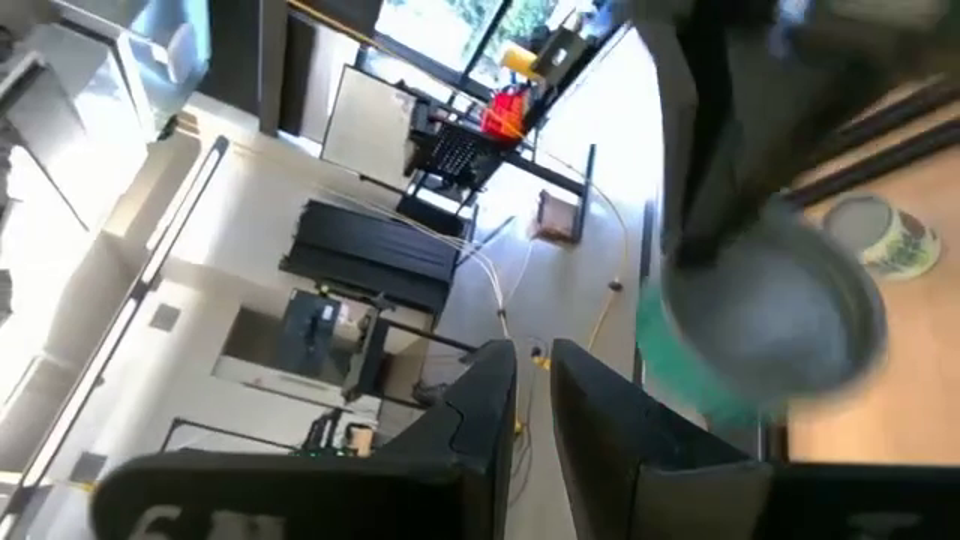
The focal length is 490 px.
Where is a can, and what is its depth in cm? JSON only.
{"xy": [894, 245], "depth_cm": 44.9}
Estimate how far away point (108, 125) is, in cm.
326.9
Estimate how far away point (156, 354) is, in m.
4.199
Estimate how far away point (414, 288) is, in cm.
487.3
